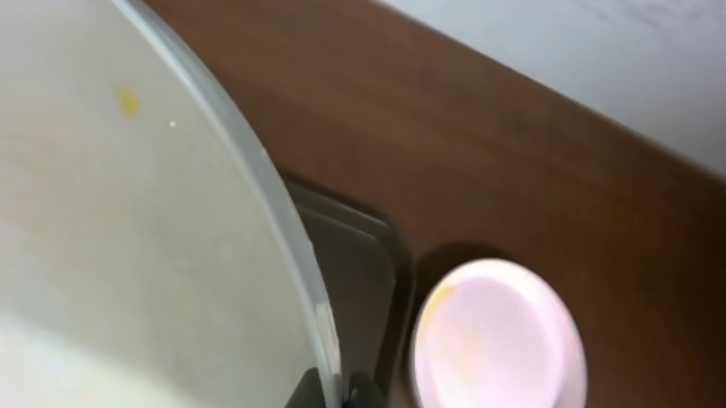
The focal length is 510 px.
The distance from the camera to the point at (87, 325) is 11.3 centimetres.
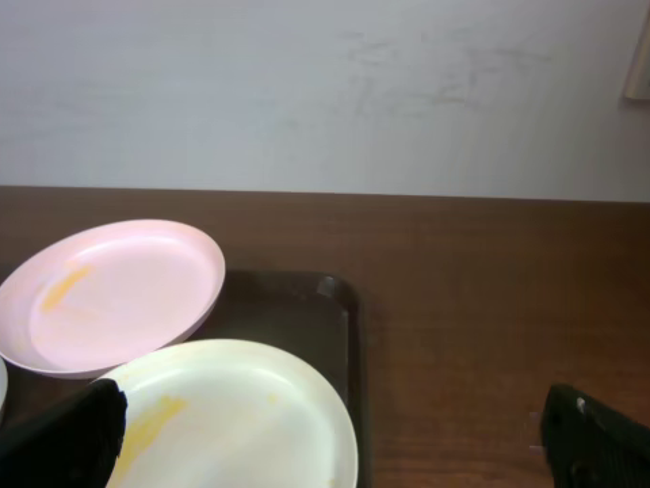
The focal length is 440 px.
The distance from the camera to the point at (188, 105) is 57.6 centimetres.
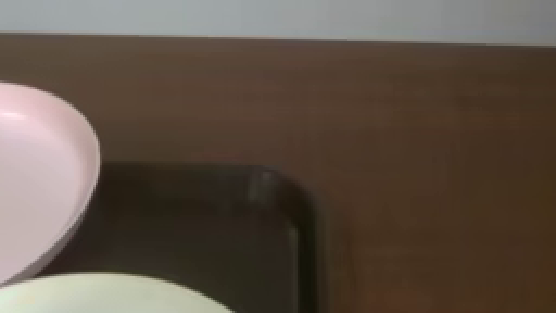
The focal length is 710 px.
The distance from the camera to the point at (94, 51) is 58.8 centimetres.
